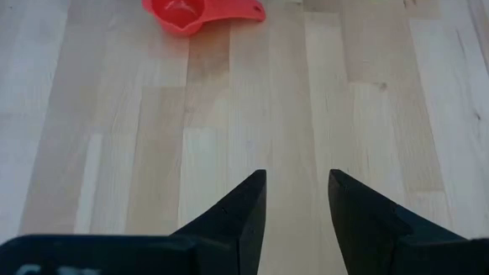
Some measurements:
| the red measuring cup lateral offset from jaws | Left: 11 cm. |
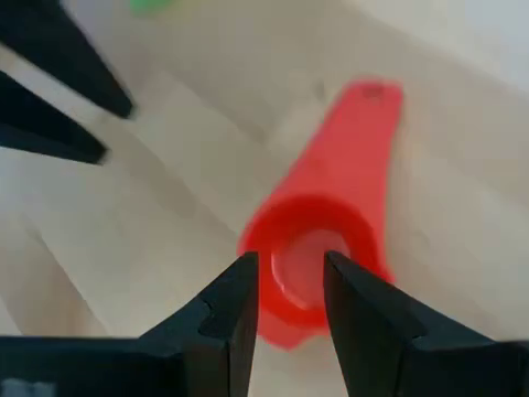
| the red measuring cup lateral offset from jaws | Right: 2 cm. |
